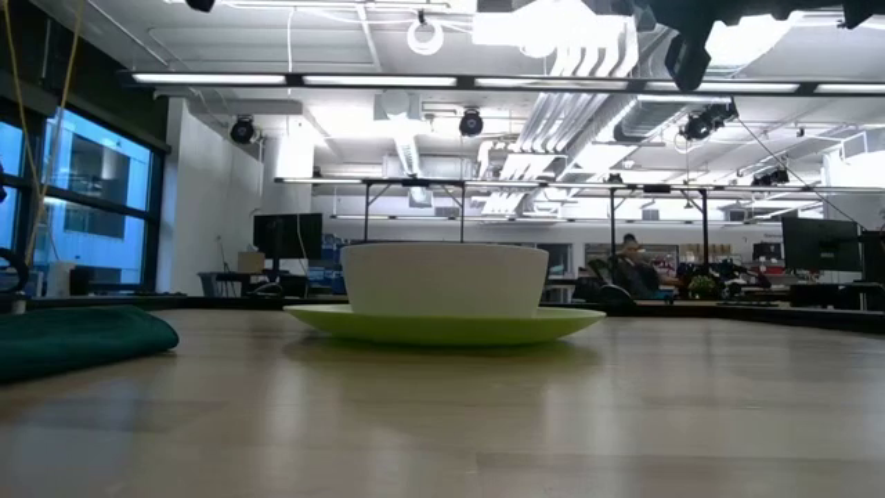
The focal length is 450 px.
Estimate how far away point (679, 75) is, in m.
0.465
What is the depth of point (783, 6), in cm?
38.7
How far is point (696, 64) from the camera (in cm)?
42.8
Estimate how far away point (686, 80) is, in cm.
44.3
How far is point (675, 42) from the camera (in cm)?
46.9
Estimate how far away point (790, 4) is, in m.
0.387
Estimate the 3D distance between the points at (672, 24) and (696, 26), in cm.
2.0
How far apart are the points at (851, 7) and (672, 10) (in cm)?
15.7
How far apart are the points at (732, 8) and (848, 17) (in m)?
0.109
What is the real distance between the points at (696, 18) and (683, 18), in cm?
1.0
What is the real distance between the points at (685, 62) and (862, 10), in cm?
13.4
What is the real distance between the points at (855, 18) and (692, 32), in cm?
13.7
